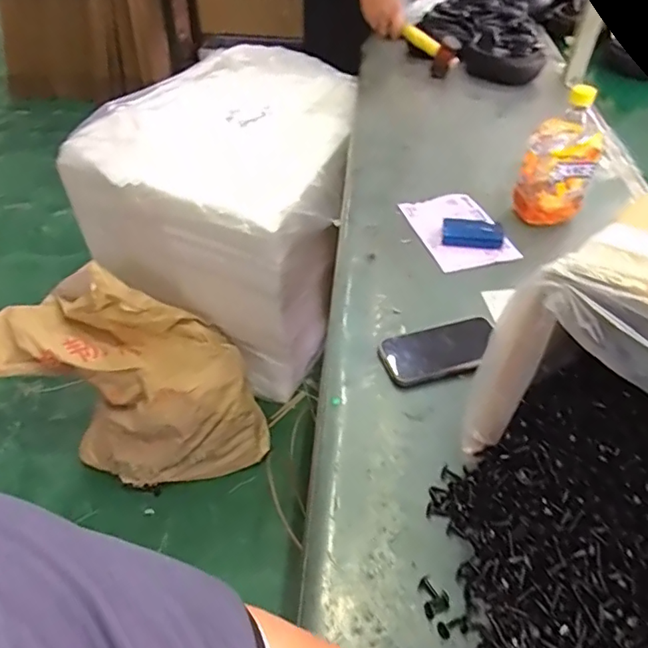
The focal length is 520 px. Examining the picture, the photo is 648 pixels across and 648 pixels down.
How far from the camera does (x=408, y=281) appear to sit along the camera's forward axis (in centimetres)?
75.8

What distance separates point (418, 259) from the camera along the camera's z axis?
793mm

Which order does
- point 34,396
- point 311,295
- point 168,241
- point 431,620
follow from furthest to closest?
point 34,396 → point 311,295 → point 168,241 → point 431,620

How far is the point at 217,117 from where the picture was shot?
3.990 ft

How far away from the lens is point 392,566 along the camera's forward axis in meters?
0.469

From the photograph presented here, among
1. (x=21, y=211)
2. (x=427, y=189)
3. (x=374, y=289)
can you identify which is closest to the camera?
(x=374, y=289)

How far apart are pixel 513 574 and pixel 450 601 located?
2.28 inches

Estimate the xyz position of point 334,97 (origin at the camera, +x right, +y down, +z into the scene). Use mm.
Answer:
(28, -606, 1397)

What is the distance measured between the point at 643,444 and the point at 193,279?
3.527ft

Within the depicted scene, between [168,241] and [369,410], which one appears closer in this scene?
[369,410]

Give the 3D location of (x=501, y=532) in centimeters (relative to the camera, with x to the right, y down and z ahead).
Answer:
(15.9, 18.6, 46.7)

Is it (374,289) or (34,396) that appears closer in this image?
(374,289)

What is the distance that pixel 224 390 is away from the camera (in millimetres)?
1297

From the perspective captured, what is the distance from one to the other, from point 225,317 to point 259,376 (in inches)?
8.29

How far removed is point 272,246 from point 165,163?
0.270 m

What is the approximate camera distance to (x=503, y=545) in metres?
0.461

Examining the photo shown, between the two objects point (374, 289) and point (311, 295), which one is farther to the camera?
point (311, 295)

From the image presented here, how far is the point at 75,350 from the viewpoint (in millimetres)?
1193

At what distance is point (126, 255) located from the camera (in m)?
1.321

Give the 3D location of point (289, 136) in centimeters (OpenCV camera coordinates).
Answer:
(-8.3, -44.9, 124.8)

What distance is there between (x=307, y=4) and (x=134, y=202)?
932 millimetres

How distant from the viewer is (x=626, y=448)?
0.453 m

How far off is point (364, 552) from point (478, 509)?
11.4 centimetres
